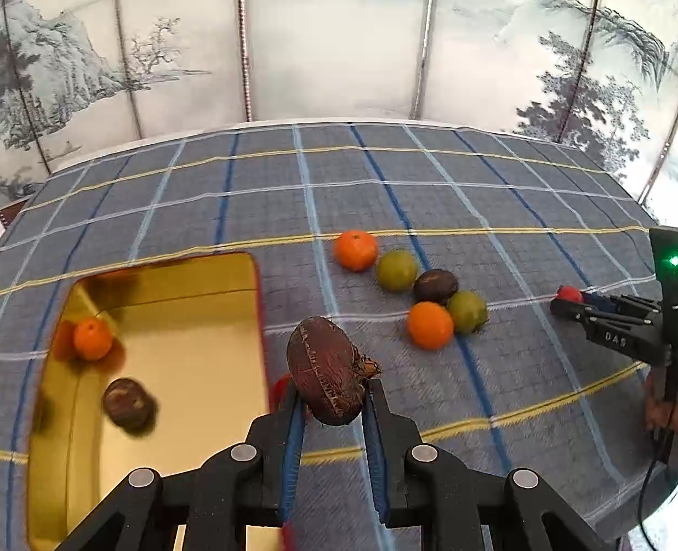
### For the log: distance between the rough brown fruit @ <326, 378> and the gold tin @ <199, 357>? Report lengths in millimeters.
Looks like 186 millimeters.

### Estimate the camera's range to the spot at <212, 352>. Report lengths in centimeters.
Looks like 24.7 centimeters.

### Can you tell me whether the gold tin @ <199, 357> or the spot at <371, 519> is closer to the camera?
the spot at <371, 519>

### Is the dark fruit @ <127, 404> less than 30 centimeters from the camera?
yes

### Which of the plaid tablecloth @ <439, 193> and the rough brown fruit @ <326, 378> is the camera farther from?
I think the plaid tablecloth.

